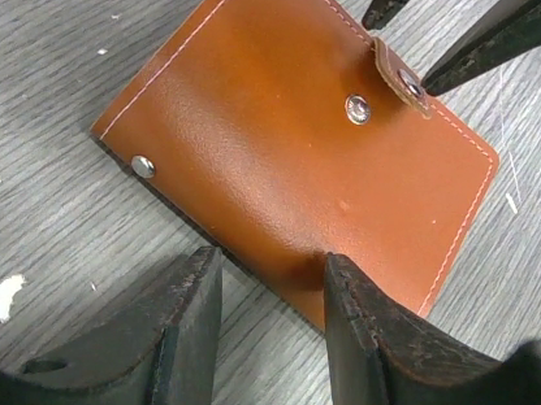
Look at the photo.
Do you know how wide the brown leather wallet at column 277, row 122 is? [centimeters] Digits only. 10.3
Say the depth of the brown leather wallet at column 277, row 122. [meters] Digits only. 0.151
